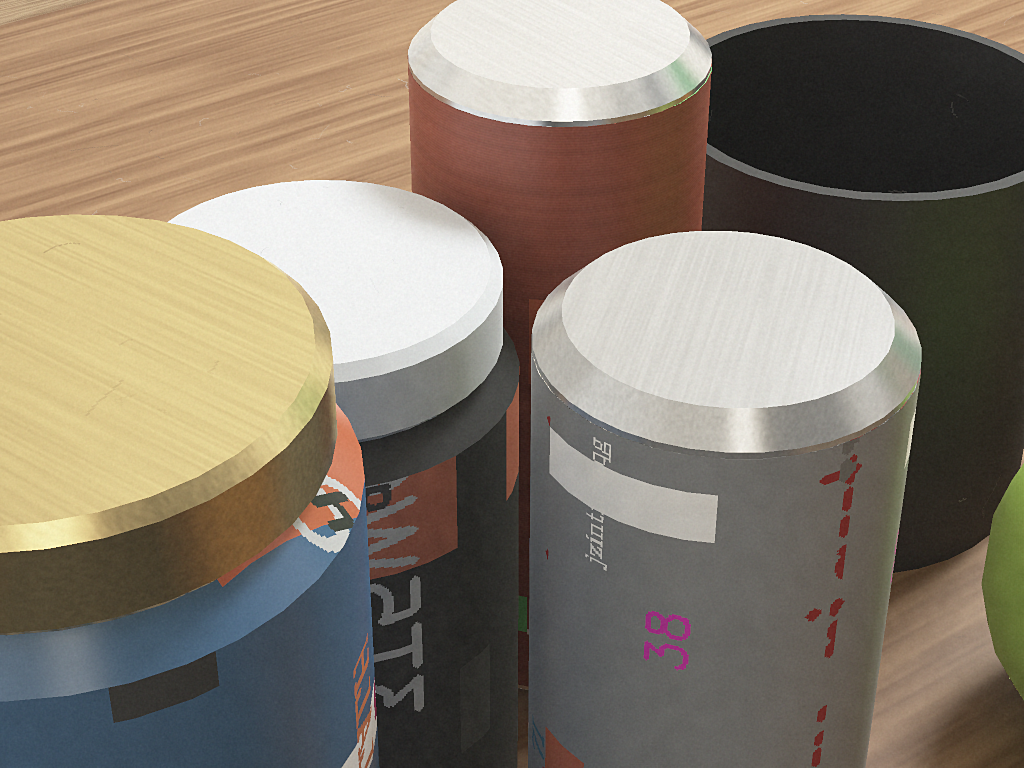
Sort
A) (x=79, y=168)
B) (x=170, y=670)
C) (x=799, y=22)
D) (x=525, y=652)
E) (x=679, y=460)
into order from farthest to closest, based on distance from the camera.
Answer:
(x=79, y=168) > (x=799, y=22) > (x=525, y=652) > (x=679, y=460) > (x=170, y=670)

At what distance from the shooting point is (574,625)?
0.280 m

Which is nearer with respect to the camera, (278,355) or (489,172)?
(278,355)

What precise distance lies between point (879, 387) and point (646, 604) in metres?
0.043

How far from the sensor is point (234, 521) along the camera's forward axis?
221mm

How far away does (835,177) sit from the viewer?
47.4 cm

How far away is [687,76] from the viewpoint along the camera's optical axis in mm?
338

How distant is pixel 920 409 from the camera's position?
16.17 inches

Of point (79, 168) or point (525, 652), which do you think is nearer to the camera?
point (525, 652)

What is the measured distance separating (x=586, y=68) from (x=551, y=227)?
2.7 centimetres

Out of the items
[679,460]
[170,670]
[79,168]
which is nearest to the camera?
[170,670]

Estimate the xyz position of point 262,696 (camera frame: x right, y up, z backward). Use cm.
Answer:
(-2.9, -3.6, -23.2)

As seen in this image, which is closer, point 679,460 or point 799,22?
point 679,460

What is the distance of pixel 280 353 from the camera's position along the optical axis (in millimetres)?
236

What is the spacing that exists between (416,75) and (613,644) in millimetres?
114

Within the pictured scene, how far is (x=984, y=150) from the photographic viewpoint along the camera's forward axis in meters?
0.452

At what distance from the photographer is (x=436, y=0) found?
688 mm

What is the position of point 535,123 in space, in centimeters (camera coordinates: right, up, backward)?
(0.4, 4.3, -32.8)

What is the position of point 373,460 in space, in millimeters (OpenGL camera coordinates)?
(-21, -12, -306)

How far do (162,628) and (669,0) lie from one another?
0.502 metres

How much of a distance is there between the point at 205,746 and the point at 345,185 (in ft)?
0.446

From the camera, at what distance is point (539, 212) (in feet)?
1.106
